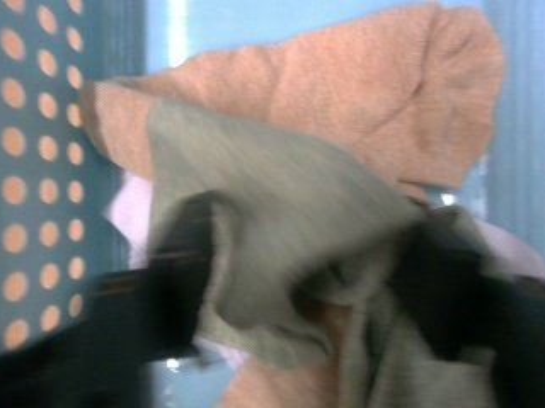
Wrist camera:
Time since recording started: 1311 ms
Where along the depth axis is the basket wall at x=12, y=170, counting from the camera? Reply in plain English. Answer: Roughly 112 mm from the viewpoint.
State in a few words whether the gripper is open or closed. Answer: Open, with fingers apart
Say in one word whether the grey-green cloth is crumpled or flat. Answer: Crumpled
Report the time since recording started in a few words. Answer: 1311 ms
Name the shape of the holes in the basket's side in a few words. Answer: Round or oval
